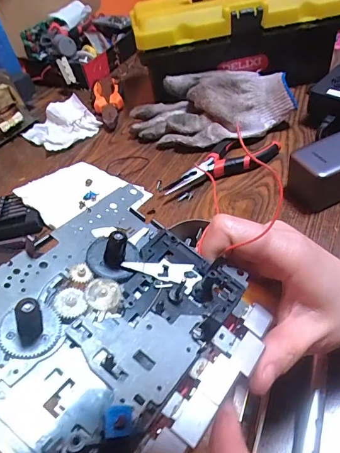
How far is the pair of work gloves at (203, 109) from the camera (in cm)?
49.9
